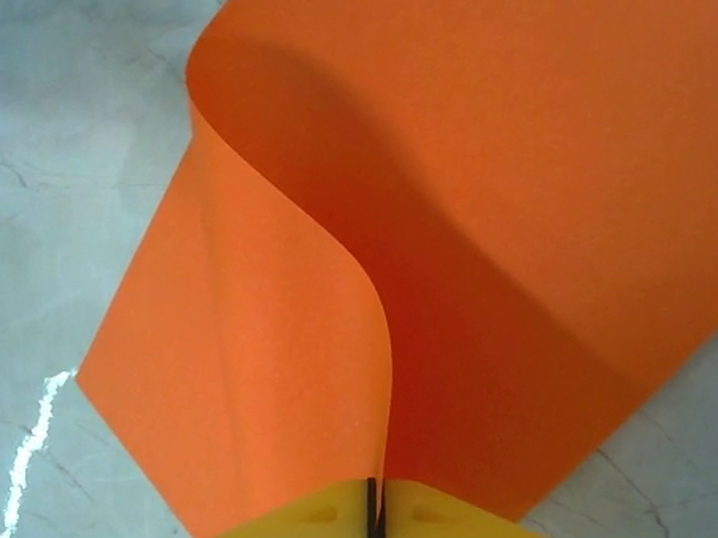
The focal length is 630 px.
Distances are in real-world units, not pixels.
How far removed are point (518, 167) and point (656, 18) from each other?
2.6 centimetres

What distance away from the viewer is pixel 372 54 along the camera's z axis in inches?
4.12

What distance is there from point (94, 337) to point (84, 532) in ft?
0.176

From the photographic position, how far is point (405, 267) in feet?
0.336

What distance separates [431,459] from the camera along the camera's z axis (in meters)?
0.102

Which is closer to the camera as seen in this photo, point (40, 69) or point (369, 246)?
point (369, 246)

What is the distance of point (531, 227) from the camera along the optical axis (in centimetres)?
9.2

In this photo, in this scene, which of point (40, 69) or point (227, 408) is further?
point (40, 69)

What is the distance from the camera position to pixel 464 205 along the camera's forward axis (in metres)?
0.097

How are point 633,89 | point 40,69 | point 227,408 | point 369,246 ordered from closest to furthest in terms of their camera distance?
point 633,89, point 369,246, point 227,408, point 40,69

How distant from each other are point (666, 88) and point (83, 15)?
0.125 metres

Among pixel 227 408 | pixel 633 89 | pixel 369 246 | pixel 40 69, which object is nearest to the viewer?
pixel 633 89

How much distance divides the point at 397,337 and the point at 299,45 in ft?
0.180

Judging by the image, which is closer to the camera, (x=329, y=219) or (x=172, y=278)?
(x=329, y=219)

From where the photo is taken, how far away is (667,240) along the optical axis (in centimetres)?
8.4

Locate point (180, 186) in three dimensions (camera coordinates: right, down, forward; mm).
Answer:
(-37, -17, 131)

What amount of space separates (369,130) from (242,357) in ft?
0.161

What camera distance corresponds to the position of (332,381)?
10.9cm

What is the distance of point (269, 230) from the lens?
114 millimetres

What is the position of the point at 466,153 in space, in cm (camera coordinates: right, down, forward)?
(1.7, -1.8, 9.7)

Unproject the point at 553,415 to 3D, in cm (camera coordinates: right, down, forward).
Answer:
(2.9, 2.2, 9.3)

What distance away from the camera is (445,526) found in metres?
0.074
